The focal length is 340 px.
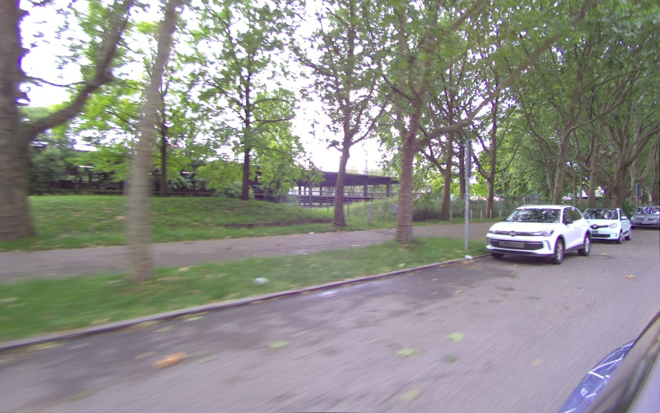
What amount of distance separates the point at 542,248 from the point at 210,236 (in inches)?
414

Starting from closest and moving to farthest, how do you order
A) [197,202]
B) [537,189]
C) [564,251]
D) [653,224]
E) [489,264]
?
[489,264] < [564,251] < [197,202] < [653,224] < [537,189]

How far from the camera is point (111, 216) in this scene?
14.0 metres

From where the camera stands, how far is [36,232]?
1038cm

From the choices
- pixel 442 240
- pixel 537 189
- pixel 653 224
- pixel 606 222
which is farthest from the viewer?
pixel 537 189

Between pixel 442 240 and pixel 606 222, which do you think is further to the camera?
pixel 606 222

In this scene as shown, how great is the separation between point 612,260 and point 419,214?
49.3 feet

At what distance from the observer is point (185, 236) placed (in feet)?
39.5

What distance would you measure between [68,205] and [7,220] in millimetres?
5252

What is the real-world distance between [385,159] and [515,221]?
703 inches

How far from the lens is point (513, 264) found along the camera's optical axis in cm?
927

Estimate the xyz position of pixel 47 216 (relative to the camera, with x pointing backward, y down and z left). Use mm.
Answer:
(-13008, 517, 10577)

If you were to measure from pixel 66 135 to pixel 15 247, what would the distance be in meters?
13.9

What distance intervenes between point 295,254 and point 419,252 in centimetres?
378

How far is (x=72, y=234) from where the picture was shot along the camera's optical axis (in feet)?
34.7

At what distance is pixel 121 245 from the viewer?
1026 cm

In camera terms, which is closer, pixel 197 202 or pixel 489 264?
pixel 489 264

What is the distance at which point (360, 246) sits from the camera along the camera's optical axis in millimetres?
10680

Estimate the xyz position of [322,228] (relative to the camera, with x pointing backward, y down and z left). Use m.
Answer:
(-16.13, 1.16, 0.13)

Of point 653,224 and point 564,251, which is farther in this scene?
point 653,224

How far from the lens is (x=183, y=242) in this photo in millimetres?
11100

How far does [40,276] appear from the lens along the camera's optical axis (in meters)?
5.84

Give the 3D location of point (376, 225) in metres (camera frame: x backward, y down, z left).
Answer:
(-18.55, 1.19, -2.79)
